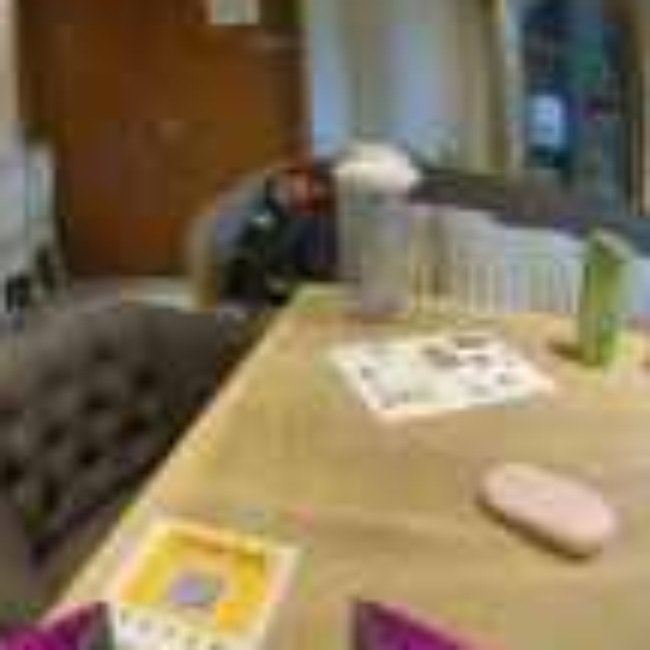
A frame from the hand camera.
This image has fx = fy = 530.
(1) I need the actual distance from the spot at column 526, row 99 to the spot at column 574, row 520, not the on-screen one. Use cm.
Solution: 260.3 cm
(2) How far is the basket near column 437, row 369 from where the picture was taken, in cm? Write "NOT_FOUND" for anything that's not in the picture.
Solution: NOT_FOUND
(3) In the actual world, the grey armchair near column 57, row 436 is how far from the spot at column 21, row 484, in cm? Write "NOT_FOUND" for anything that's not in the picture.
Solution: 9.7 cm
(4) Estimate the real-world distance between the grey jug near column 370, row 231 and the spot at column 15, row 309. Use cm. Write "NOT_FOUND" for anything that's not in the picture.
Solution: 279.6 cm
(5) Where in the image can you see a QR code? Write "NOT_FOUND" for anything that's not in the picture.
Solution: column 207, row 586
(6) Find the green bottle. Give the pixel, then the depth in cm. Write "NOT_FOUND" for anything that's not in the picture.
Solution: column 604, row 297, 54.8 cm
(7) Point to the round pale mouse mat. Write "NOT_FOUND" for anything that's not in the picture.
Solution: NOT_FOUND
